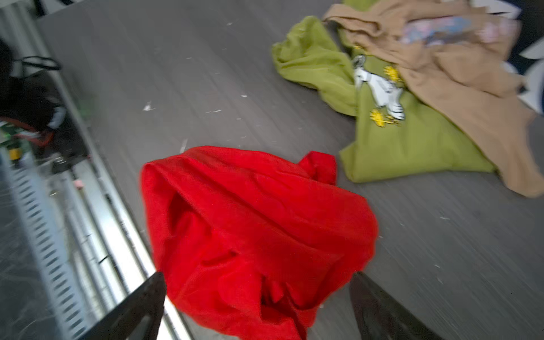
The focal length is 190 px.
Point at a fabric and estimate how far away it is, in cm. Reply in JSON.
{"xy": [261, 237], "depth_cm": 22.2}
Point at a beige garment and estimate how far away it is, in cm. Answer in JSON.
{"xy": [456, 76], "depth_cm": 33.0}
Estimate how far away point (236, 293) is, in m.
0.218
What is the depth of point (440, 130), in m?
0.297
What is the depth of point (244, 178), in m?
0.244
